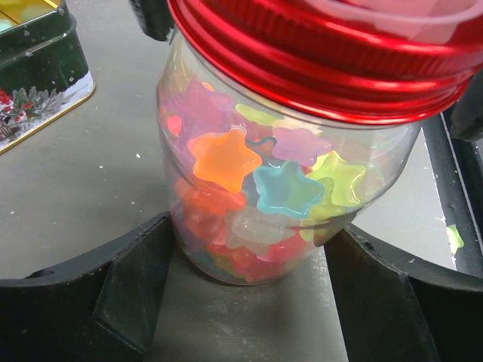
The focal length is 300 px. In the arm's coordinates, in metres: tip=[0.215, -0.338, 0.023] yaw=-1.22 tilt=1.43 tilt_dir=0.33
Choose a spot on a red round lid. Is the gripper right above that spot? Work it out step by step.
Red round lid: at (322, 62)
Spot straight below the gripper: (244, 228)
Offset right in the image ≈ -0.002 m
Offset up in the image ≈ -0.021 m, after correcting for the viewing angle (in raw pixels, the point is above the landing spot)
Image right, in the arm's axes = (cos(yaw), sin(yaw)) = (cos(-1.22), sin(-1.22)) = (0.344, -0.939)
Image up, in the arm's axes = (-sin(yaw), cos(yaw)) = (0.939, 0.344)
Move = offset right × image right + offset up × image up = -0.002 × (0.344, -0.939) + (-0.021) × (0.939, 0.344) = (-0.020, -0.005) m
New position = tip + move = (0.215, -0.338) + (-0.020, -0.005) = (0.195, -0.343) m
Length of the move = √((-0.020)² + (-0.005)²) = 0.021 m
Lined up (within 0.02 m)? 0.021 ≥ 0.02, so no
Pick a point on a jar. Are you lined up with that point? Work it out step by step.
Jar: at (272, 169)
Spot straight below the gripper: (244, 228)
Offset right in the image ≈ -0.005 m, after correcting for the viewing angle (in raw pixels, the point is right of the landing spot)
Offset up in the image ≈ -0.023 m, after correcting for the viewing angle (in raw pixels, the point is above the landing spot)
Image right, in the arm's axes = (cos(yaw), sin(yaw)) = (cos(-1.22), sin(-1.22)) = (0.344, -0.939)
Image up, in the arm's axes = (-sin(yaw), cos(yaw)) = (0.939, 0.344)
Move = offset right × image right + offset up × image up = -0.005 × (0.344, -0.939) + (-0.023) × (0.939, 0.344) = (-0.023, -0.003) m
New position = tip + move = (0.215, -0.338) + (-0.023, -0.003) = (0.192, -0.341) m
Length of the move = √((-0.023)² + (-0.003)²) = 0.023 m
Lined up (within 0.02 m)? 0.023 ≥ 0.02, so no
